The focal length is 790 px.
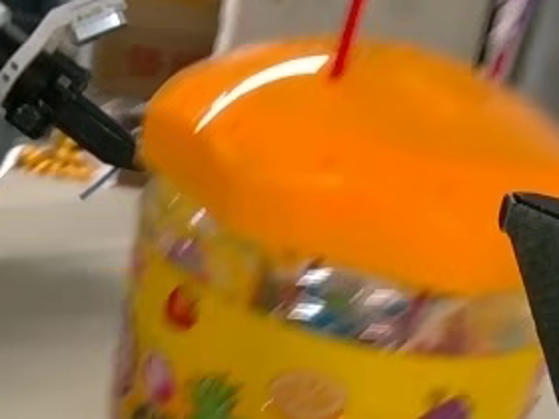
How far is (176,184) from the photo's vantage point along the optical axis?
0.224 metres

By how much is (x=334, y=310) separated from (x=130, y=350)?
77 mm

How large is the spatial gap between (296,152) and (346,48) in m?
0.046

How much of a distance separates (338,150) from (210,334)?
0.209 feet

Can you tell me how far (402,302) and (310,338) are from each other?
26mm

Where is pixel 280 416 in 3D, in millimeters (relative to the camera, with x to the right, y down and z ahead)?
(0, 58, 227)

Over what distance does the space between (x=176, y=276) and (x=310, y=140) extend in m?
0.057

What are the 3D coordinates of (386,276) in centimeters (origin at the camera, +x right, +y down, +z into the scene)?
(2.7, 1.7, 20.9)

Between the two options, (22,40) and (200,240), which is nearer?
(200,240)

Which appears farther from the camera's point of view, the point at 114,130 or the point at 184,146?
the point at 114,130

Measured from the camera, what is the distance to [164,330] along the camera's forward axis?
23.6 centimetres

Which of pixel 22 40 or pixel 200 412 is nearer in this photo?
pixel 200 412

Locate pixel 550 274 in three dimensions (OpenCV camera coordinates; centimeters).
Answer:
(3.2, 0.8, 9.8)

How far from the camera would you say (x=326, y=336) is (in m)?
0.216

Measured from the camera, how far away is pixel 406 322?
21.6cm

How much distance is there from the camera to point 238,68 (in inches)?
9.47

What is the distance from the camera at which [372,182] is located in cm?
20.6

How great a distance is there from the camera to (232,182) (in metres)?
0.208

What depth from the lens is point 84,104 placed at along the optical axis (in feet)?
1.618

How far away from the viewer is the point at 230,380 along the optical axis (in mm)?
227
